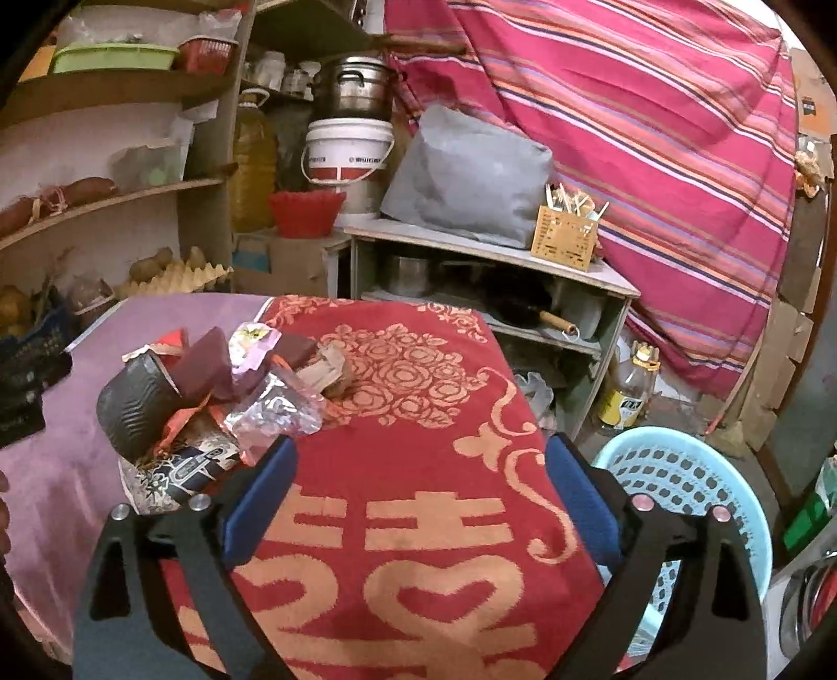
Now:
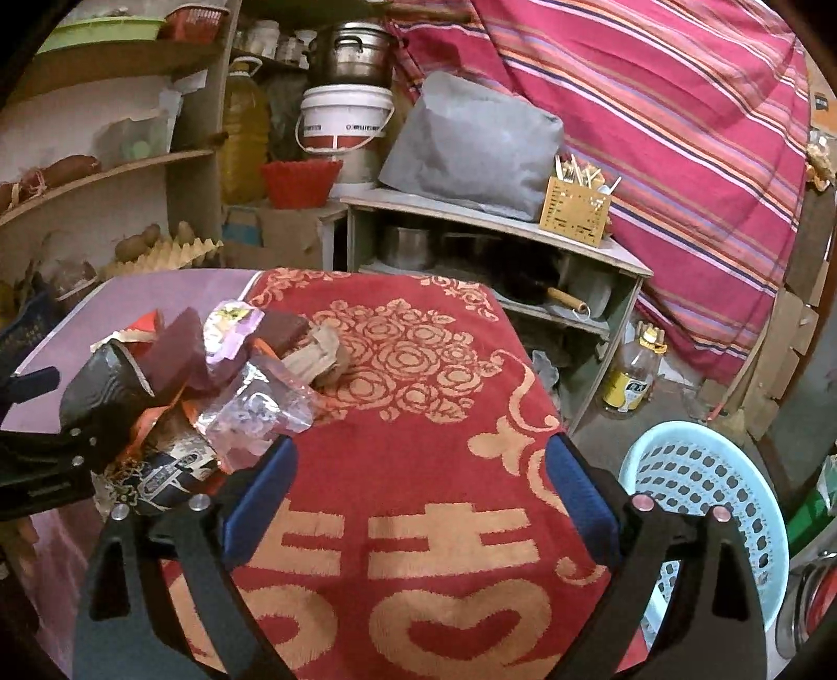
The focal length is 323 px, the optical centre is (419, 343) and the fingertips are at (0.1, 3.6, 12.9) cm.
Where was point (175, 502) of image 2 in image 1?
[202, 487]
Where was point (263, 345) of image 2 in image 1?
[281, 360]
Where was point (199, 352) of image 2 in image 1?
[226, 364]
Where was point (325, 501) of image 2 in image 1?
[330, 488]
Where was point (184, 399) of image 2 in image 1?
[211, 404]
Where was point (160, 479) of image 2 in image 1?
[190, 468]
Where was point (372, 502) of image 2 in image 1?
[370, 490]
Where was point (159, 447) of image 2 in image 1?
[188, 443]
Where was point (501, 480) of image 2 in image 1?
[481, 475]
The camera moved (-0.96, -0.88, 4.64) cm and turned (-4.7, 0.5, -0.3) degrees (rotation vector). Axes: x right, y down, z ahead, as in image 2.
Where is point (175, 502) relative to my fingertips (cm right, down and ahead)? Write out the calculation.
Same point in image 1: (202, 487)
Lens distortion: too large to triangulate
Depth by eye ≈ 13.8 cm
Right of the camera ≈ -15.1 cm
Down from the camera ≈ 9.8 cm
Offset = (right, down, depth) - fingertips = (-15.1, 9.8, 13.8) - (0.1, 3.6, 12.9) = (-15.2, 6.2, 0.9) cm
Would closing now pinch that exact spot? no
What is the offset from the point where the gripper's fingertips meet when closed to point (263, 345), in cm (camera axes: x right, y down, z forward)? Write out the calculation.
Same point in image 1: (281, 360)
Lens distortion: too large to triangulate
Depth by eye ≈ 22.5 cm
Right of the camera ≈ -11.8 cm
Down from the camera ≈ 0.2 cm
Offset = (right, down, depth) - fingertips = (-11.8, 0.2, 22.5) - (0.1, 3.6, 12.9) = (-11.9, -3.4, 9.6) cm
Would closing now pinch that exact spot? no
